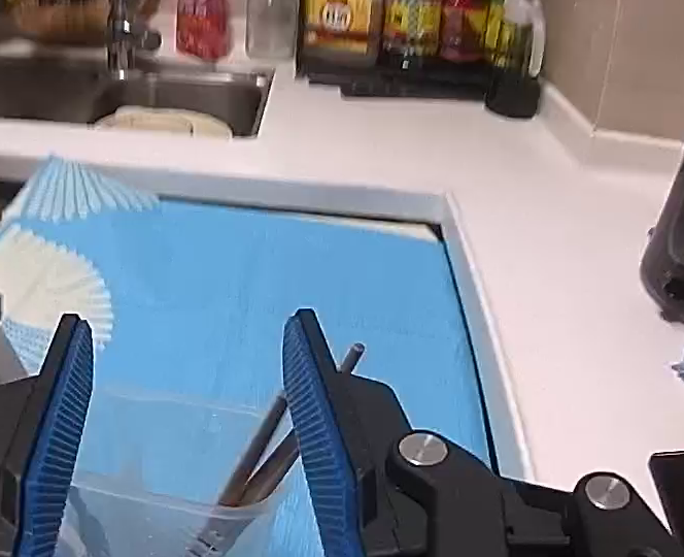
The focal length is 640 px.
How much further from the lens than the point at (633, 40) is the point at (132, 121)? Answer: 22.0 cm
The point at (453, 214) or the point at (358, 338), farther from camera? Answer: the point at (453, 214)
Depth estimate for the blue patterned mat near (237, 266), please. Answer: 62.0 cm
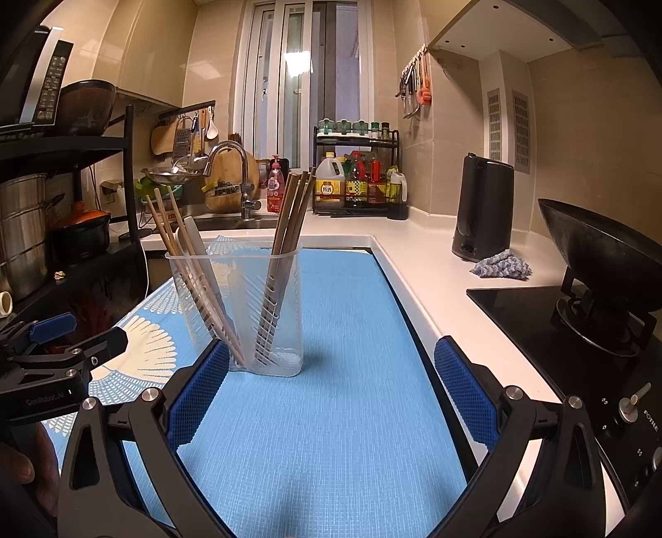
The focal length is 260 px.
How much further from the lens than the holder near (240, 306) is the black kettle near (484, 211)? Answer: 21.7 cm
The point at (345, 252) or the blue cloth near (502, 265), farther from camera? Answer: the point at (345, 252)
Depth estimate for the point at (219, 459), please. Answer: 16.4 cm
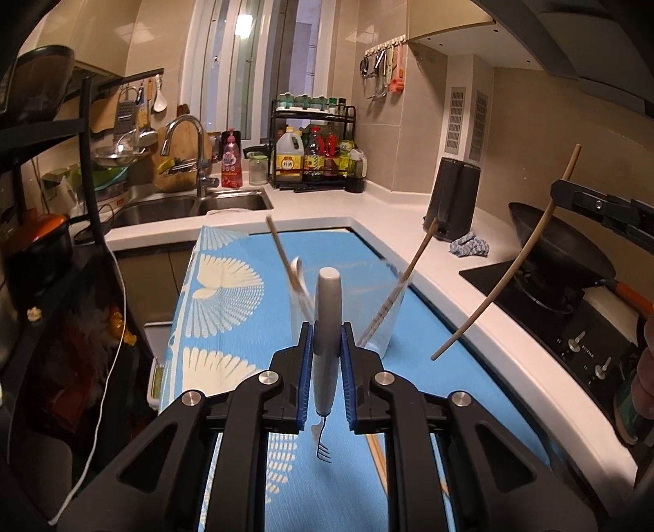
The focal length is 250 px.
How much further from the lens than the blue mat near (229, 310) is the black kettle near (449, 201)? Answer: 17.9 cm
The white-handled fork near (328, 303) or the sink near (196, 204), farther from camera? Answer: the sink
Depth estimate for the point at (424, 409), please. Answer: 6.2 cm
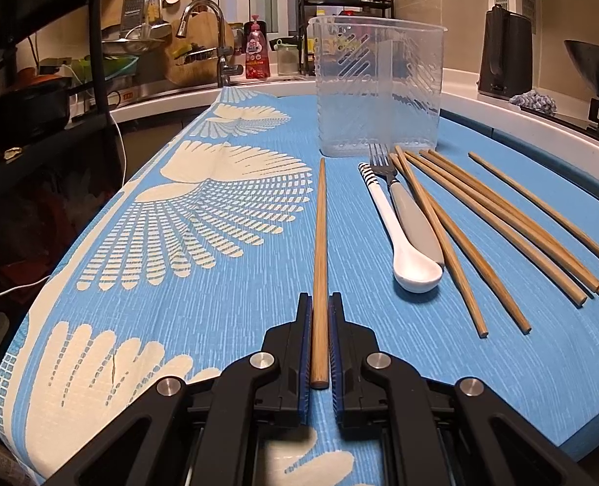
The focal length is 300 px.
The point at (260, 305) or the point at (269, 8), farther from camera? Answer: the point at (269, 8)
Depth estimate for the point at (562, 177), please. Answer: 26.4 cm
